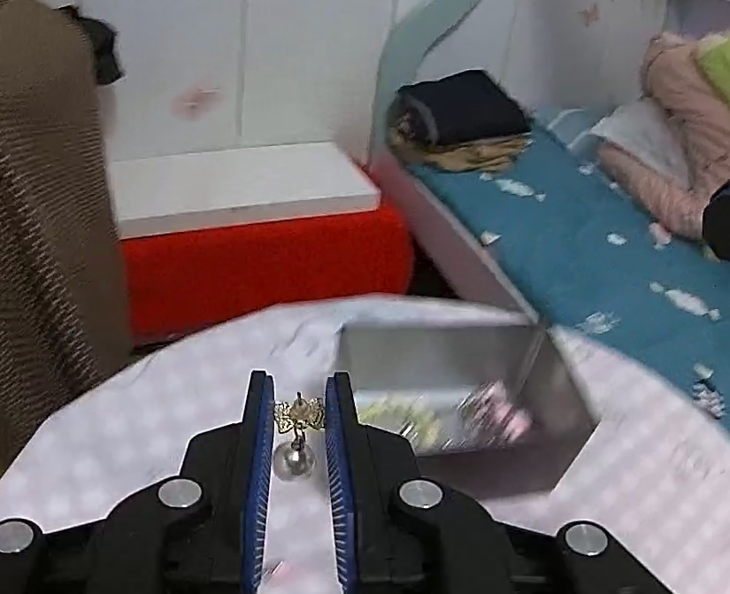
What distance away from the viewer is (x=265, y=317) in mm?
424

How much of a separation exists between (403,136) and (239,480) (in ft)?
4.39

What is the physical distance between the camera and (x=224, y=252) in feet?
3.75

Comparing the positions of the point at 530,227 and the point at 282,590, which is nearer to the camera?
the point at 282,590

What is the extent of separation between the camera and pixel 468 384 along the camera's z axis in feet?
1.26

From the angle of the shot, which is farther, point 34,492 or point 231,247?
point 231,247

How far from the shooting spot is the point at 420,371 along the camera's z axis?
14.43 inches

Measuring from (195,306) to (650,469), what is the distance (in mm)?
1048

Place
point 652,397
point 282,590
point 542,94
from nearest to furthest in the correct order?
point 282,590 → point 652,397 → point 542,94

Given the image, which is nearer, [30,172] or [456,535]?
[456,535]

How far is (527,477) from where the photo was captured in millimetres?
308

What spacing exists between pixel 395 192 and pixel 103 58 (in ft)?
2.63

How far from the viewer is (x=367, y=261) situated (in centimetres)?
131.9

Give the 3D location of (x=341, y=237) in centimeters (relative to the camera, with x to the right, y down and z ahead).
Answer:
(-5.4, -13.6, 124.4)

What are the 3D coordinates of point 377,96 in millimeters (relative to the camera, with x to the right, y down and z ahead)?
(42, -545, 1422)

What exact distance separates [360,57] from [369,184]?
36.9 cm

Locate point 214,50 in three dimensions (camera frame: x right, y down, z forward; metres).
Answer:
(-0.357, -0.600, 1.189)

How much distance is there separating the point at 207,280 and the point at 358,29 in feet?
2.46

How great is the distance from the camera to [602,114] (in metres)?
1.62

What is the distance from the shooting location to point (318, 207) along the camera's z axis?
1.22 metres

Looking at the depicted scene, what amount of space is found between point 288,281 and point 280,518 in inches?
39.03

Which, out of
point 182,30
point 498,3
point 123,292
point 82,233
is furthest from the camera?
point 498,3

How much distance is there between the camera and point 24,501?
0.867 feet
